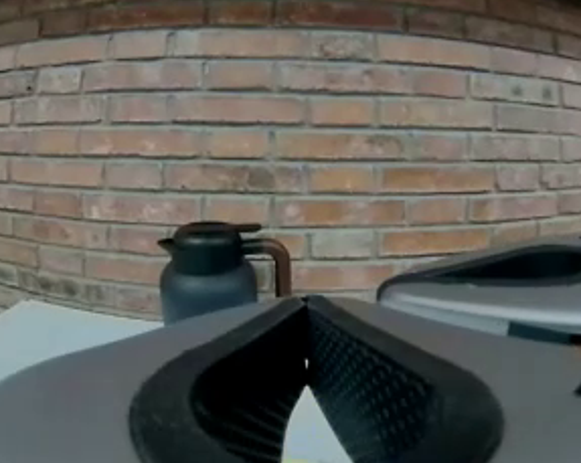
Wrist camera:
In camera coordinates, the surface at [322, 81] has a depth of 46.3 centimetres.
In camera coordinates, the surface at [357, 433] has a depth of 9.1 centimetres.
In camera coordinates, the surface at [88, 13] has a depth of 42.1 centimetres.
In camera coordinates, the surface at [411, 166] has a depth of 50.2 centimetres.
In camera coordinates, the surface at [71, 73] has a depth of 45.5 centimetres.
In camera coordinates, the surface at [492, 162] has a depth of 50.0 centimetres.
